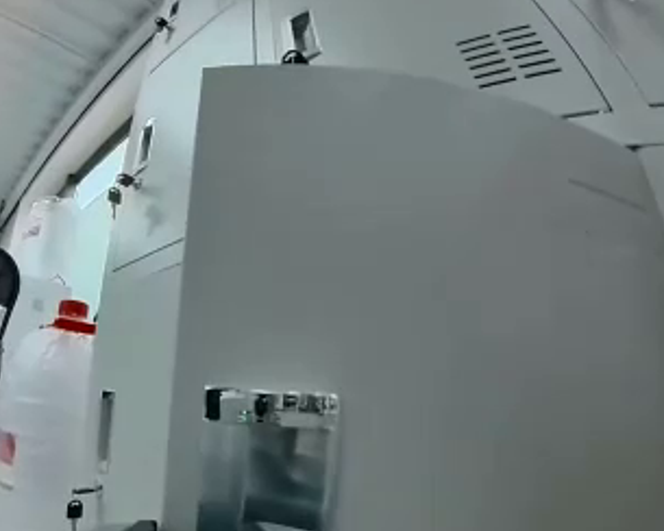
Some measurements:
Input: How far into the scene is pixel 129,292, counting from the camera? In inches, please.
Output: 14 in
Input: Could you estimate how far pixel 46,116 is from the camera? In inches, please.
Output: 88 in
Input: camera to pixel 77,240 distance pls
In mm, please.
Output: 1318 mm
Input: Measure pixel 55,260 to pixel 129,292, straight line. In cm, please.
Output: 125 cm
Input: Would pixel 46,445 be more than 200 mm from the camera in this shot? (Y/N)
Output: Y
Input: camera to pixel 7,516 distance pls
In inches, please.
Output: 9 in
